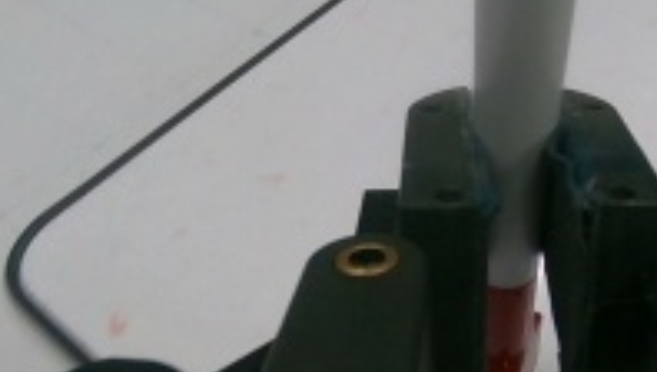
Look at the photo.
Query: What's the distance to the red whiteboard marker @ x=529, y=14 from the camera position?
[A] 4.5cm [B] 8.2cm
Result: B
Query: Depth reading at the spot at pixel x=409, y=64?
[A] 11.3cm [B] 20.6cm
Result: B
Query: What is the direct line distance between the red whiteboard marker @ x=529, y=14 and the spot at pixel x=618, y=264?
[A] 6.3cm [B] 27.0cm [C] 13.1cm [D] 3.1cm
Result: D
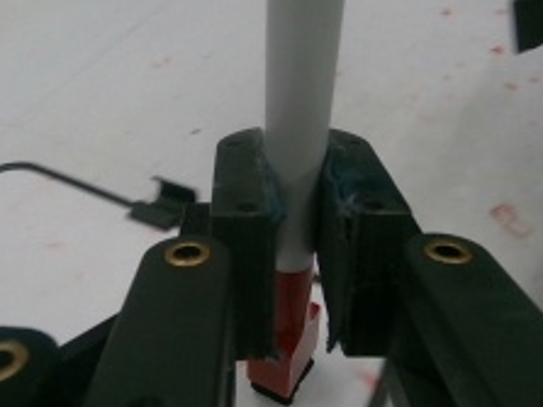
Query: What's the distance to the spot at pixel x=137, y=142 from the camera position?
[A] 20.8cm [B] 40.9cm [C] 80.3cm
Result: A
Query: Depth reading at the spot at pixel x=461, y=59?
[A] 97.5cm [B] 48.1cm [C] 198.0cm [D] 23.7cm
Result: D
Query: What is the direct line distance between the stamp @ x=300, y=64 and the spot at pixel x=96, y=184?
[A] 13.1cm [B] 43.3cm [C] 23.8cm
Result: A
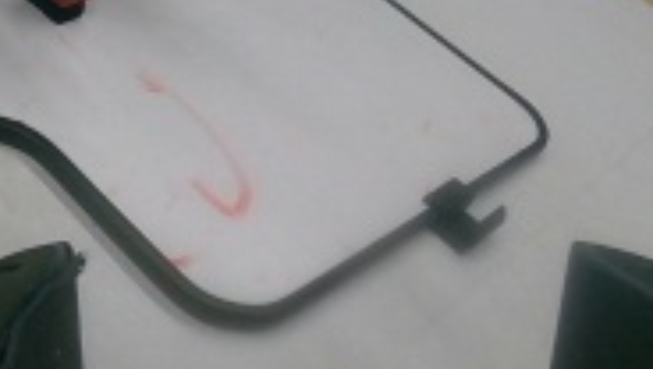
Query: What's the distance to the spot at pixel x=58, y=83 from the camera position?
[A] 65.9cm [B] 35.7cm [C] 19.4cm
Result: C
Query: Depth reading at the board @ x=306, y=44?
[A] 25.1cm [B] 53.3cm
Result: A
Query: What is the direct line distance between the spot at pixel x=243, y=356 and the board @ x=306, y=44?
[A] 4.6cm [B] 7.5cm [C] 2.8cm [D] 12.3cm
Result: D
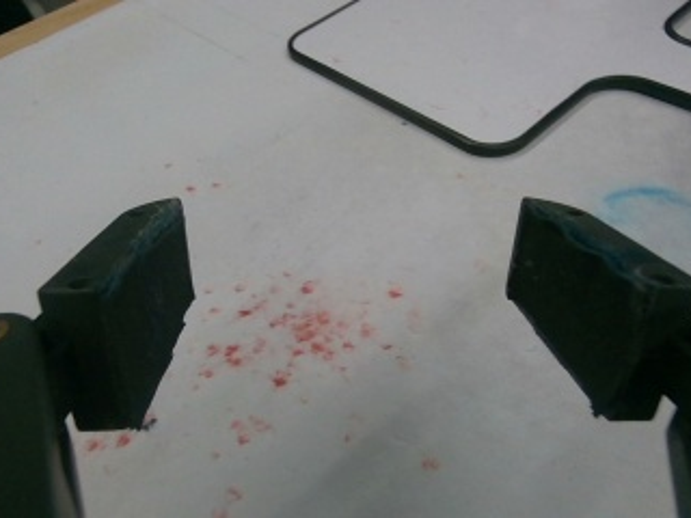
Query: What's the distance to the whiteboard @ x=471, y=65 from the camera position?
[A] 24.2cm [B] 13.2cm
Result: A
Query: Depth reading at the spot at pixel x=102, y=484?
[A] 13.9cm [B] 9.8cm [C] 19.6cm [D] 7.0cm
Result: A
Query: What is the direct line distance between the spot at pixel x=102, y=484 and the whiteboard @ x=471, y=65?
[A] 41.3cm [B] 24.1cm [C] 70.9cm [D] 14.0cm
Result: B
